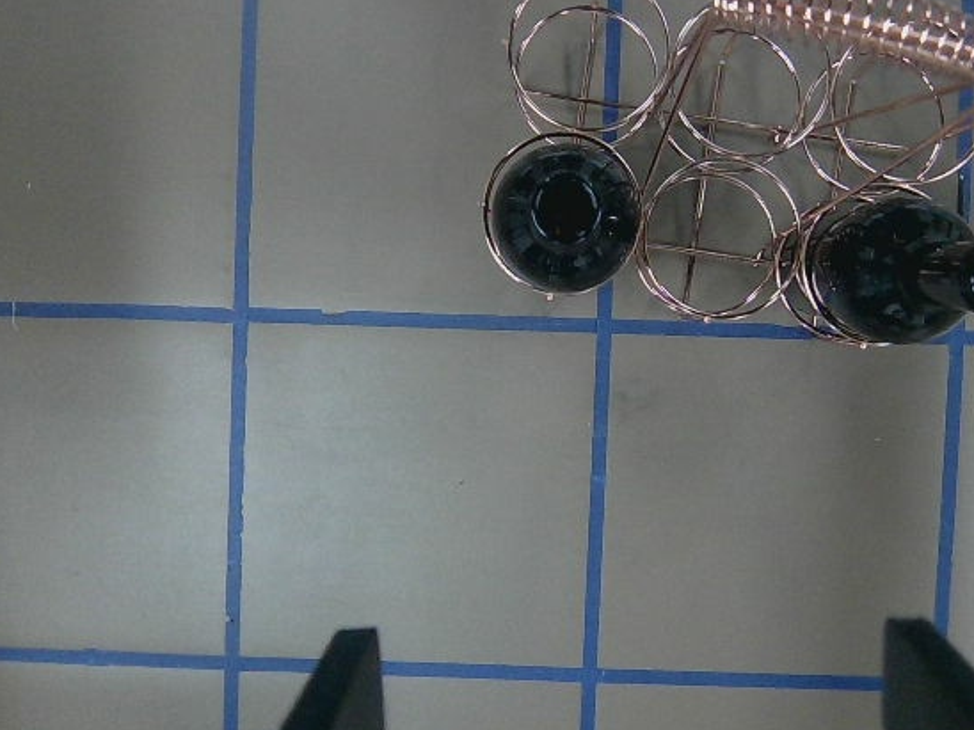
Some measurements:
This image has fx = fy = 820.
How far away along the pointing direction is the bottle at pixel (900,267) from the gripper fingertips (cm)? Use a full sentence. Moving straight along its axis, the tool tip reaches the level of the bottle at pixel (900,267) after 22 cm.
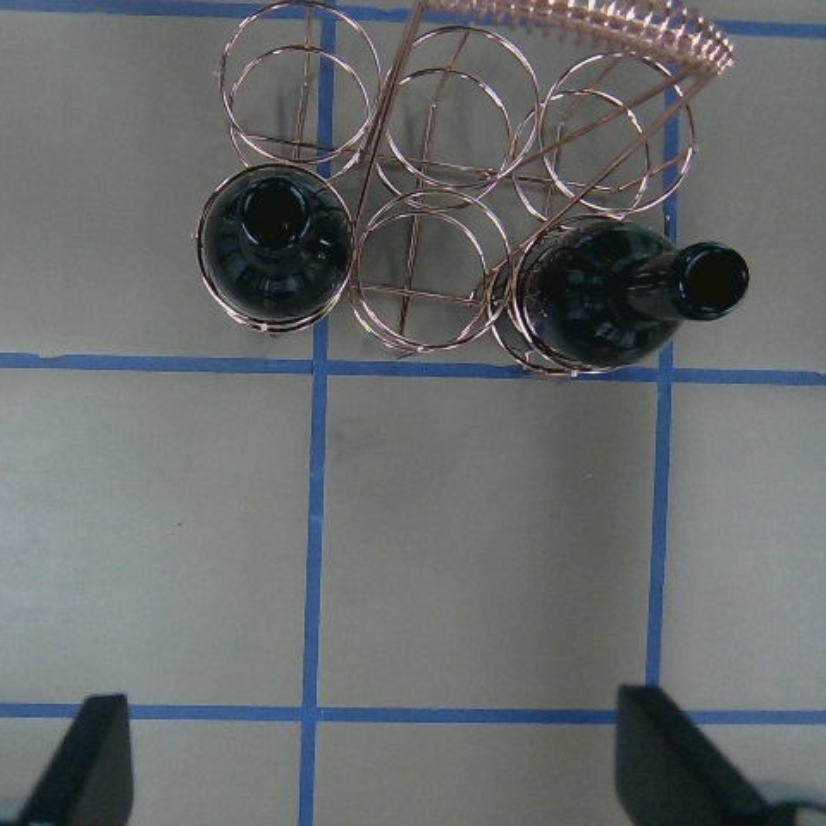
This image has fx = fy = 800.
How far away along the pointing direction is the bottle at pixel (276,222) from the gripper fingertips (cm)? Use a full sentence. Moving straight along its axis, the tool tip reaches the level of the bottle at pixel (276,222) after 13 cm.
